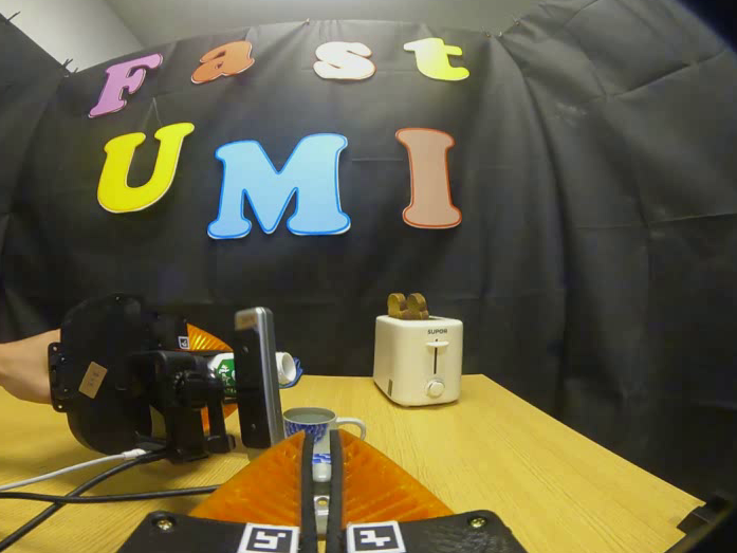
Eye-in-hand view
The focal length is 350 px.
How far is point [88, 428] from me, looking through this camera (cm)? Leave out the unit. 12.9
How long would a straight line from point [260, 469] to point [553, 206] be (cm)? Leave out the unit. 83.2
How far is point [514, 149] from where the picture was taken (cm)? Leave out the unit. 79.7
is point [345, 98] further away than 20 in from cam Yes.
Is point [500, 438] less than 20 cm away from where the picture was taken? No.
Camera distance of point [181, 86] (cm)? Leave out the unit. 82.4
